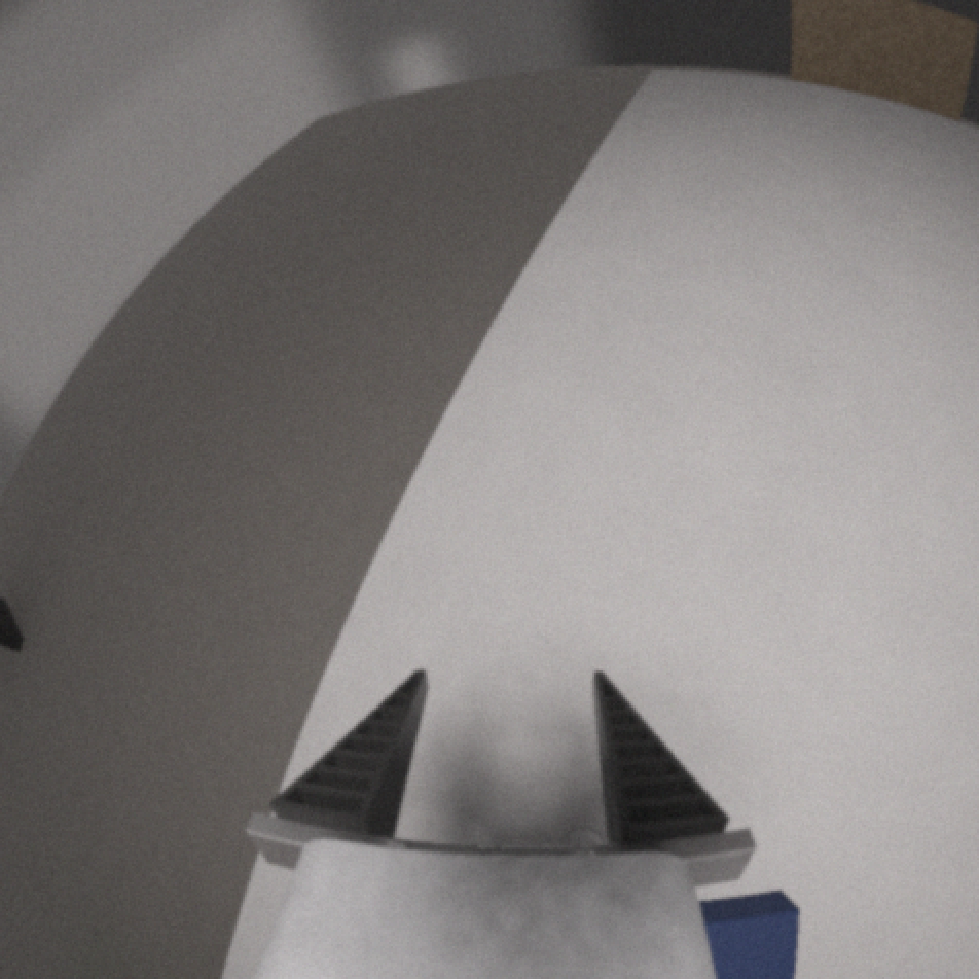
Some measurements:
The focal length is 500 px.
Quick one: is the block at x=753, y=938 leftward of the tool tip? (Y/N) N
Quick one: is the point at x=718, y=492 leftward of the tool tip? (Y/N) N
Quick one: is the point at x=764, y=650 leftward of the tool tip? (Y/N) N
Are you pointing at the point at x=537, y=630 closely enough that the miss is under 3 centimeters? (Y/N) N
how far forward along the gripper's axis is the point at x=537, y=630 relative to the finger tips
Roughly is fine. about 12 centimeters
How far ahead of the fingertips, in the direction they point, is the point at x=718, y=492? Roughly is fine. about 15 centimeters
